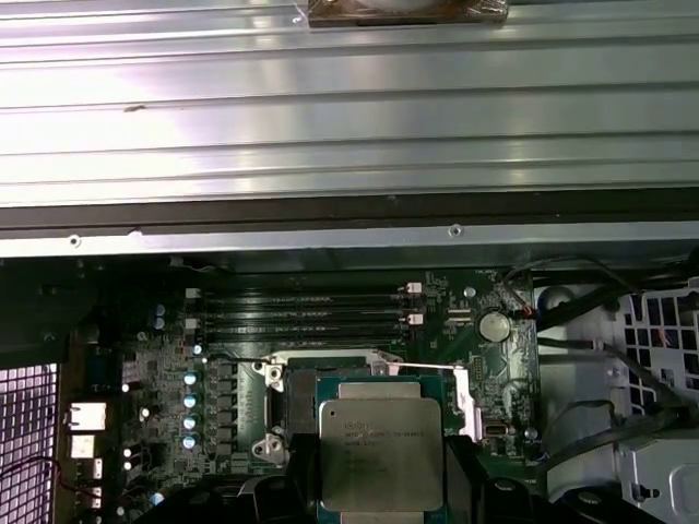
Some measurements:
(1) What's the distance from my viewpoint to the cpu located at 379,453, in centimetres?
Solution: 14.0 centimetres
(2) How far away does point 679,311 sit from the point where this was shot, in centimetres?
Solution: 24.4 centimetres
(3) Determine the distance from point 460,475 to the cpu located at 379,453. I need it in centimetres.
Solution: 2.9 centimetres
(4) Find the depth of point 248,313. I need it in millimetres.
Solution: 300 millimetres
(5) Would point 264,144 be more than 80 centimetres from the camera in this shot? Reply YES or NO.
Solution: NO
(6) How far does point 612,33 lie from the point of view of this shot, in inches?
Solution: 13.2 inches
